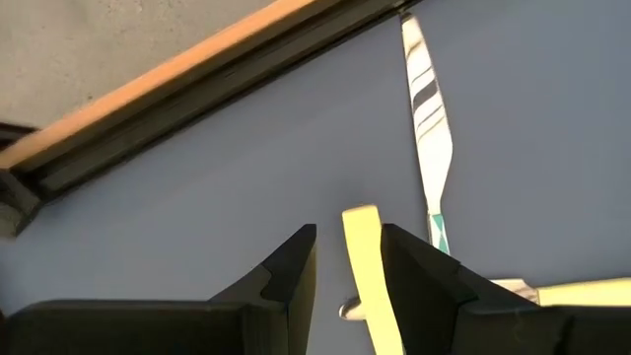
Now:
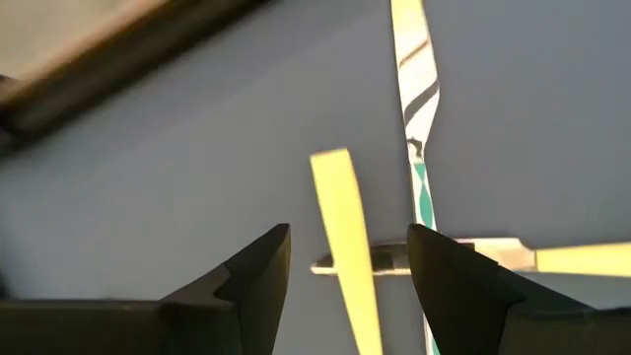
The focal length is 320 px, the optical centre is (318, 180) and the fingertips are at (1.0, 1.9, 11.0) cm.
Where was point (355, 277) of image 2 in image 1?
[379, 314]
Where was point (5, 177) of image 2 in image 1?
[22, 236]
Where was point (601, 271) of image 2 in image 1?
[594, 305]
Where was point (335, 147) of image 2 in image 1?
[364, 204]
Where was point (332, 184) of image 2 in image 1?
[362, 237]
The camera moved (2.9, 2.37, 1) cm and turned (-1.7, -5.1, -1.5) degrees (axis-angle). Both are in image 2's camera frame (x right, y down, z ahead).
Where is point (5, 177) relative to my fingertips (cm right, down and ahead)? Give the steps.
Same point in image 1: (22, 236)
Lens distortion: small
Corrected for the turn = (22, 236) rotated by (1.7, 5.1, 1.5) degrees = (71, 216)
Parallax in x = 71 - 5 = 66 px
Pixels from centre = 71 - 318 = -247 px
Depth = (focal length * move right - pixels from centre * move ahead) / parallax = (320 * 2.9 - (-247) * 1) / 66 = (928 - (-247)) / 66 = 1175 / 66 = 17.8 cm
Right of the camera ~ -17.6 cm
Down from the camera ~ -0.2 cm
From the fingertips = (right, down, depth) - fingertips = (-17.6, -0.2, 17.8) - (1.0, 1.9, 11.0) = (-18.6, -2.1, 6.8) cm
Would closing now pinch that exact spot? no
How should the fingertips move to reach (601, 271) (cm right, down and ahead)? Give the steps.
Same point in image 1: (594, 305)
Lens distortion: small
Corrected for the turn = (594, 305) rotated by (1.7, 5.1, 1.5) degrees = (640, 312)
Parallax in y = 312 - 271 = 41 px
Pixels from centre = 312 - 180 = 132 px
Depth = (focal length * move down - pixels from centre * move ahead) / parallax = (320 * 2.37 - 132 * 1) / 41 = (758.4 - 132) / 41 = 626.4 / 41 = 15.3 cm
Right of the camera ~ 13.7 cm
Down from the camera ~ 4.4 cm
From the fingertips = (right, down, depth) - fingertips = (13.7, 4.4, 15.3) - (1.0, 1.9, 11.0) = (12.7, 2.5, 4.3) cm
Would closing now pinch that exact spot? no
